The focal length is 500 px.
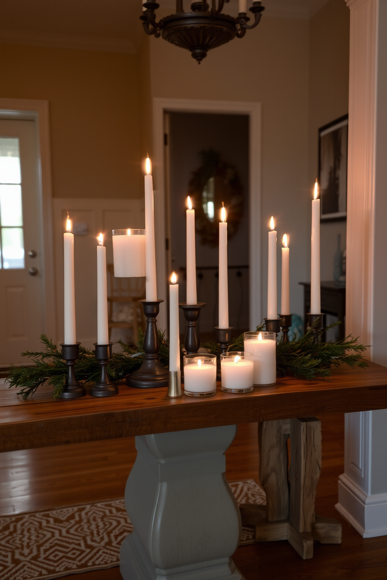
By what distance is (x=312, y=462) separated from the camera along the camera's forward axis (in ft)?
5.67

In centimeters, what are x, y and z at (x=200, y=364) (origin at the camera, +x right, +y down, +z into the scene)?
(2, 18, 121)

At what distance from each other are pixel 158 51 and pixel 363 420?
313cm

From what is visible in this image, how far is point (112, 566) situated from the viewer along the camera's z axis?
172 centimetres

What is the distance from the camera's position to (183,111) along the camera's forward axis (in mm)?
3873

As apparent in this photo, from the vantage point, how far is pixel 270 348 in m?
1.28

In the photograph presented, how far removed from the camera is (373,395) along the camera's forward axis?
1283mm

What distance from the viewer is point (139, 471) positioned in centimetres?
151

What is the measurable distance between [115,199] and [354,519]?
3431 millimetres

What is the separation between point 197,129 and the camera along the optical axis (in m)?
6.11

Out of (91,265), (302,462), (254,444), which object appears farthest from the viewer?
(91,265)

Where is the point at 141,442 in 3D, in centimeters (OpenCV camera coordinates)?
(-16, 45, 149)

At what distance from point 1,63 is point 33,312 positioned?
2158 mm

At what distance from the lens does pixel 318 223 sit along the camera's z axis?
4.75ft

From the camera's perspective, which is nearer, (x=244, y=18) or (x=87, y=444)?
(x=244, y=18)

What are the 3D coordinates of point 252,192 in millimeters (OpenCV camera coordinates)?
(475, -785, 4004)

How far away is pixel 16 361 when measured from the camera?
447 cm

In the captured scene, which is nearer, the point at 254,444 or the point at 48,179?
the point at 254,444

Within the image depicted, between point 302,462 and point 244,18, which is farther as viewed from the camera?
point 244,18

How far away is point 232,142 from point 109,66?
2.09m

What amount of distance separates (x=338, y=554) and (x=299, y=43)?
368 centimetres

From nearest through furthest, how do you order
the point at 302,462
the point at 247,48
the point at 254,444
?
the point at 302,462 → the point at 254,444 → the point at 247,48

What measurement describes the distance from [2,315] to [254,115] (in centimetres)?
278
